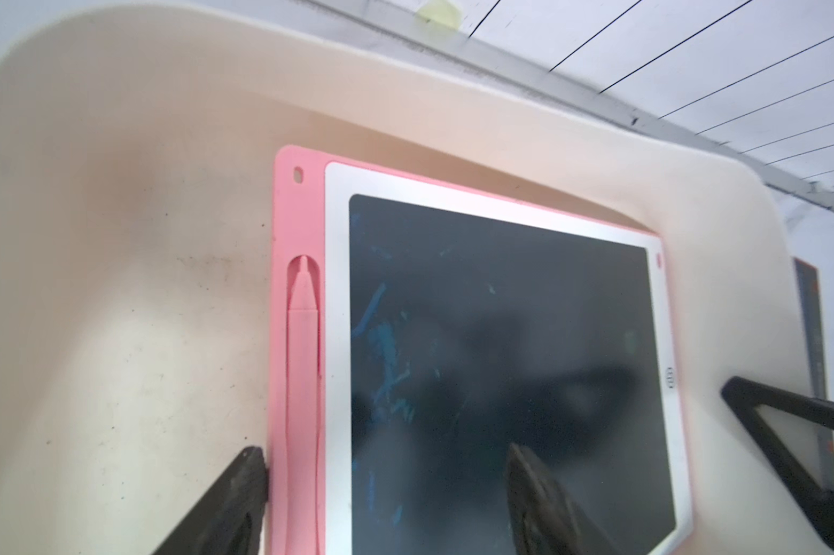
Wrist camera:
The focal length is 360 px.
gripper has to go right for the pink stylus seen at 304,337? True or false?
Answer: false
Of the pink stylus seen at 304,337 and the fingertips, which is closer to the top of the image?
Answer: the pink stylus seen at 304,337
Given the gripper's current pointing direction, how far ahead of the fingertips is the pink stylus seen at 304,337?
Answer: 2.3 cm
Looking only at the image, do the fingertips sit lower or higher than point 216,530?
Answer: higher
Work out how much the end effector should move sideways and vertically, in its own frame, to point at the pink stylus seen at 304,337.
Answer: 2.1 cm left, then 2.0 cm up
